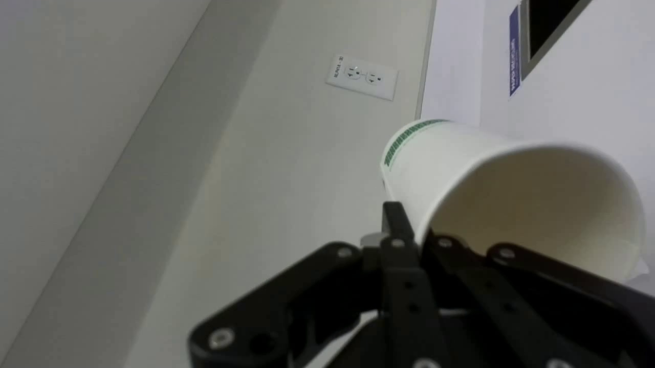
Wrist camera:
[INFO] deeper object, the spot at pixel 12,61 vs the white paper cup at pixel 439,164: spot at pixel 12,61
[INFO] deeper object, the spot at pixel 14,19 vs the spot at pixel 83,155: spot at pixel 83,155
[INFO] deeper object, the spot at pixel 100,351 vs the spot at pixel 209,59: spot at pixel 209,59
[INFO] camera-to-spot at pixel 157,16 distance (millimetres): 535
[INFO] the spot at pixel 195,196 depth value (millimetres): 540
[INFO] distance between the white paper cup at pixel 439,164 and the spot at pixel 157,16 (millimetres): 535
[INFO] 3D distance between the spot at pixel 209,59 and the spot at pixel 14,19 (millimetres): 322
